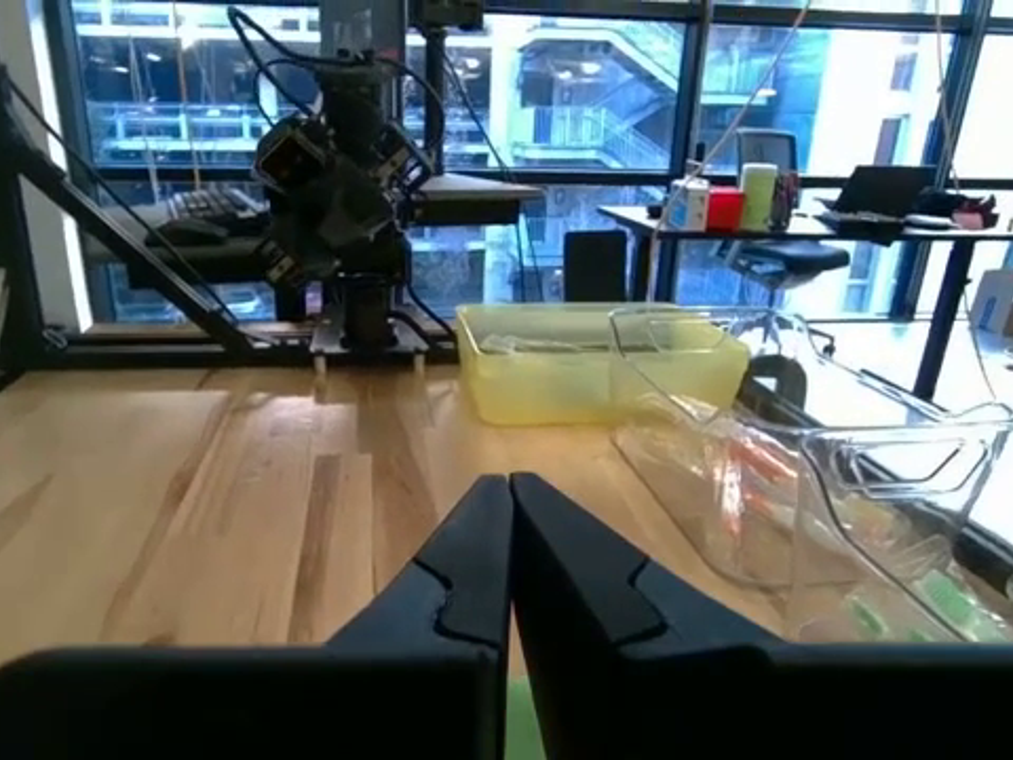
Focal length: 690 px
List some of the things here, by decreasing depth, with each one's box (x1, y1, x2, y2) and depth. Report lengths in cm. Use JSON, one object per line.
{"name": "office chair", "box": [722, 129, 850, 355], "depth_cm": 349.7}
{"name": "office chair", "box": [563, 230, 629, 302], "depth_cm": 341.6}
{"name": "black laptop", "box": [823, 165, 937, 220], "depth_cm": 256.4}
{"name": "green object", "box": [741, 163, 779, 232], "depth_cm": 236.2}
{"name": "cardboard box", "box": [669, 179, 709, 232], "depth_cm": 233.1}
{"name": "clear plastic bag", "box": [479, 334, 608, 355], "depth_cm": 74.9}
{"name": "yellow plastic bin", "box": [458, 304, 749, 426], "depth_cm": 58.7}
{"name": "clear plastic bin", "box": [612, 306, 948, 591], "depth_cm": 48.1}
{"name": "green object", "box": [846, 597, 888, 640], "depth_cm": 34.2}
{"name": "green object", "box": [914, 570, 1011, 642], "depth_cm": 33.2}

